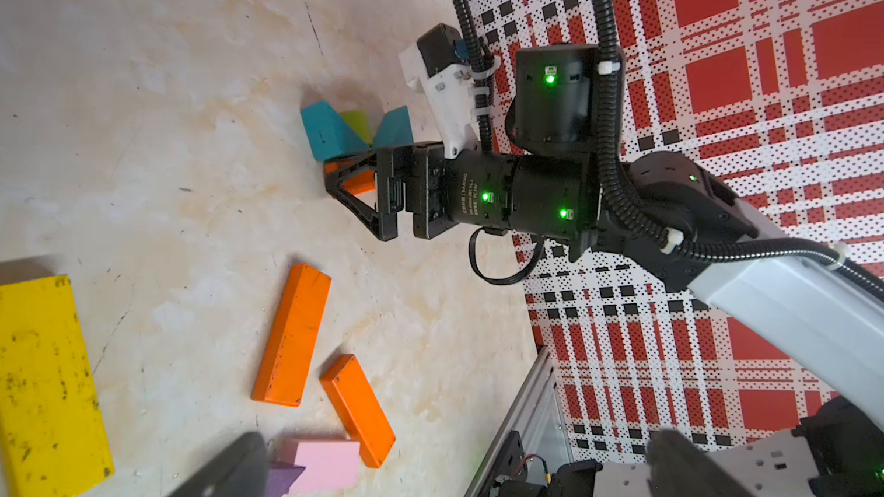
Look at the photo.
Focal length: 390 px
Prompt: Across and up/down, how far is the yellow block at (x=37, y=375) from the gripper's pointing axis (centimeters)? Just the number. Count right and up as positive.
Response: (-17.3, -3.5)

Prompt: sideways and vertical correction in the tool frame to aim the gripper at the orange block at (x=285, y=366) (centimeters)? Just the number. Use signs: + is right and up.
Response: (-11.4, -10.6)

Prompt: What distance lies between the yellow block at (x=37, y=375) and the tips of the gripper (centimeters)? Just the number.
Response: 18.5

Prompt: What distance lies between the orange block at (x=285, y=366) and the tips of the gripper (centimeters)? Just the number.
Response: 20.5

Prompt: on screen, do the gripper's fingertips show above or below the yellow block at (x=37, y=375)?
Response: below

